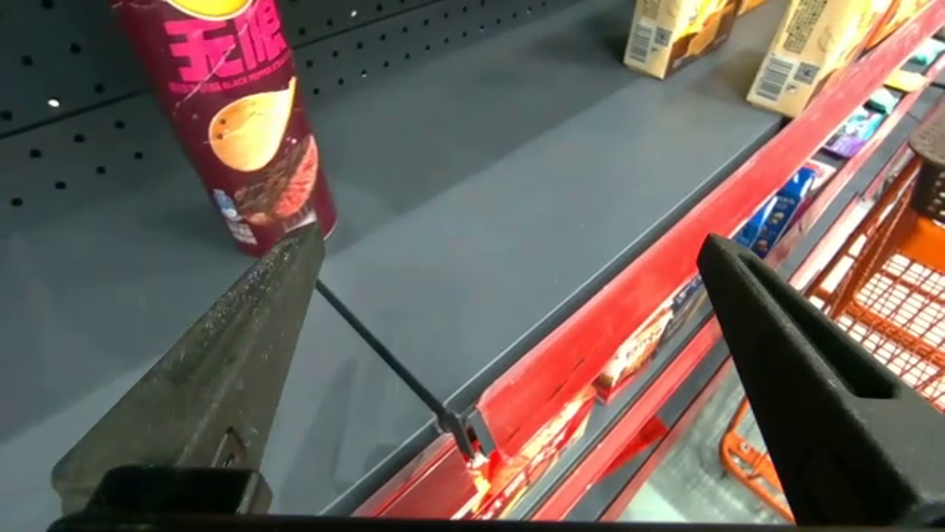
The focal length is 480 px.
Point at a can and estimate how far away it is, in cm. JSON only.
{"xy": [211, 46], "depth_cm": 21.4}
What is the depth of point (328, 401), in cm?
22.2
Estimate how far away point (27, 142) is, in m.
0.30
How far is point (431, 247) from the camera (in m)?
0.29
